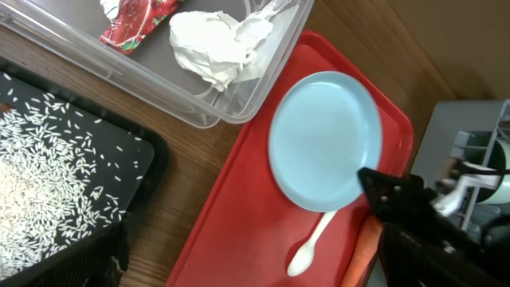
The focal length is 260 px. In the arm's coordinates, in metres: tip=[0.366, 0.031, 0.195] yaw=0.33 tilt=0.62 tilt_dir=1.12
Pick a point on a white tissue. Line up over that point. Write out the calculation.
White tissue: at (215, 42)
Where the gripper would land: (169, 169)
Gap right in the image ≈ 0.035 m
Gap up in the image ≈ 0.126 m
Image right, in the arm's axes = (cos(yaw), sin(yaw)) = (cos(0.33), sin(0.33)) = (0.946, 0.324)
Image up, in the arm's axes = (-sin(yaw), cos(yaw)) = (-0.324, 0.946)
Move = gap right · image right + gap up · image up = 0.035 · (0.946, 0.324) + 0.126 · (-0.324, 0.946) = (-0.008, 0.131) m
Goal = tip + move = (0.366, 0.031) + (-0.008, 0.131) = (0.358, 0.162) m
Distance to move = √((-0.008)² + 0.131²) = 0.131 m
Already lined up (within 0.02 m)? 0.131 ≥ 0.02, so no
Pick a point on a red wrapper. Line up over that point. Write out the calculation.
Red wrapper: at (142, 13)
Where the gripper would land: (169, 169)
Gap right in the image ≈ -0.029 m
Gap up in the image ≈ 0.154 m
Image right, in the arm's axes = (cos(yaw), sin(yaw)) = (cos(0.33), sin(0.33)) = (0.946, 0.324)
Image up, in the arm's axes = (-sin(yaw), cos(yaw)) = (-0.324, 0.946)
Move = gap right · image right + gap up · image up = -0.029 · (0.946, 0.324) + 0.154 · (-0.324, 0.946) = (-0.077, 0.136) m
Goal = tip + move = (0.366, 0.031) + (-0.077, 0.136) = (0.289, 0.167) m
Distance to move = √((-0.077)² + 0.136²) = 0.156 m
Already lined up (within 0.02 m)? 0.156 ≥ 0.02, so no
